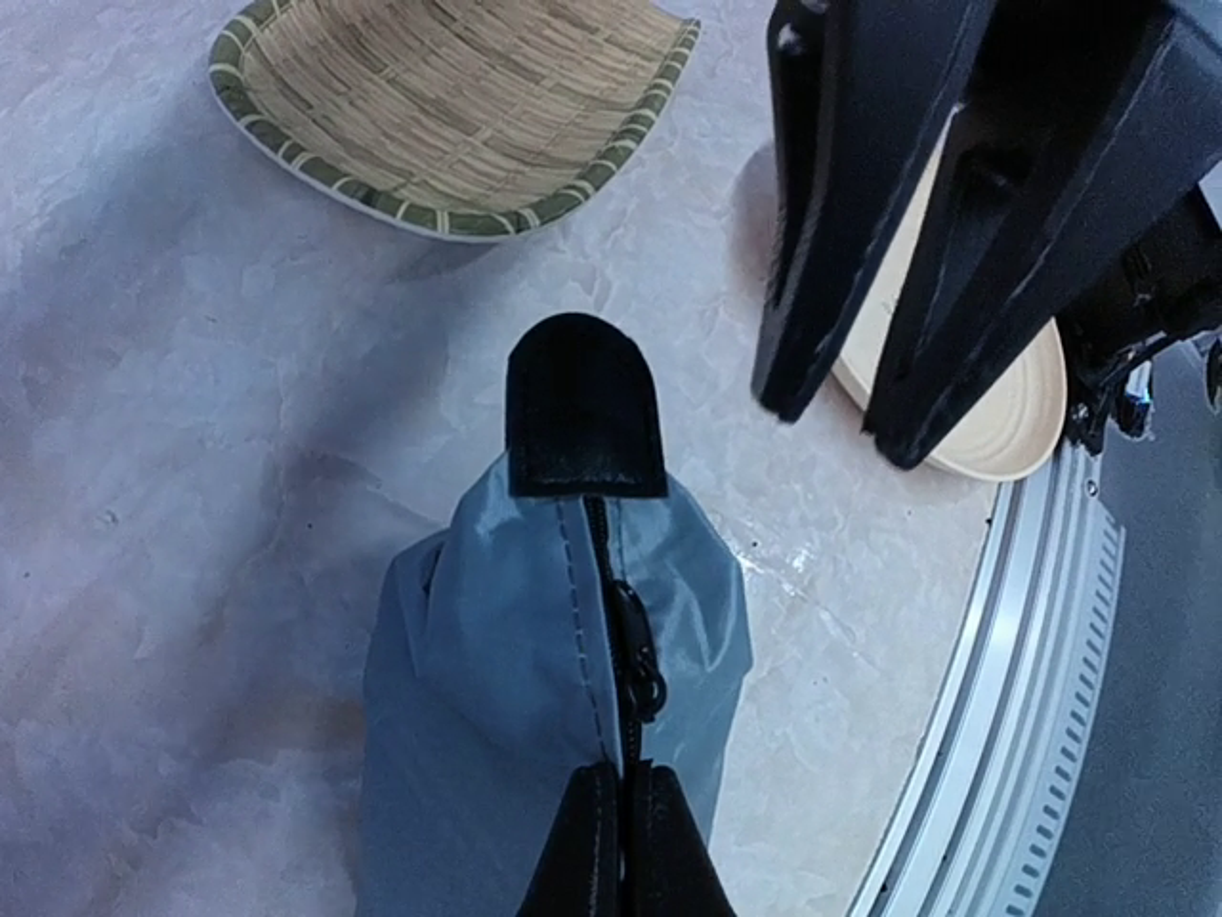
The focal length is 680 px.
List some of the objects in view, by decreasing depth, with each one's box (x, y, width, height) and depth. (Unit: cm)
- beige plate: [832, 168, 235, 313], 31.9 cm
- woven bamboo basket: [210, 0, 489, 241], 24.7 cm
- blue zippered pouch: [359, 315, 391, 602], 10.0 cm

